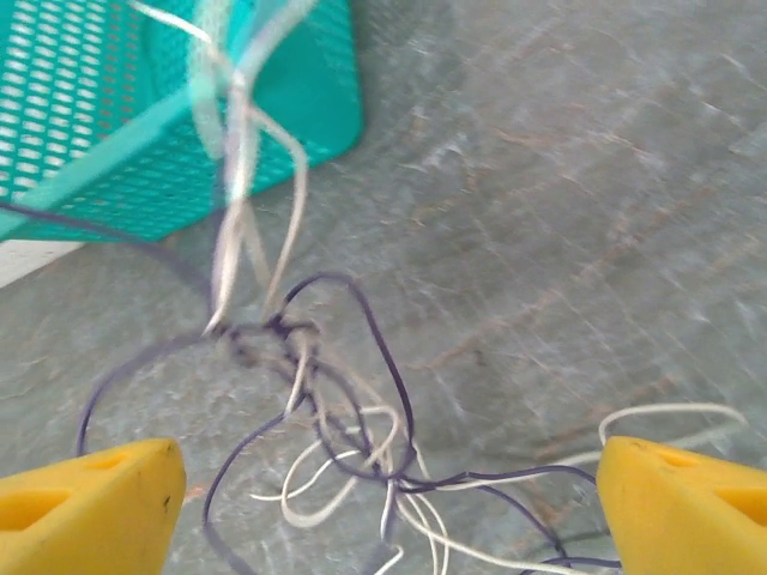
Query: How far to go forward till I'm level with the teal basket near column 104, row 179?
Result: 0.119 meters from the fingertips.
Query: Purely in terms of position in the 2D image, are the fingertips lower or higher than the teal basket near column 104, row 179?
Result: In the 2D image, the fingertips appear lower than the teal basket near column 104, row 179.
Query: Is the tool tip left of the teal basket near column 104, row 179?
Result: No
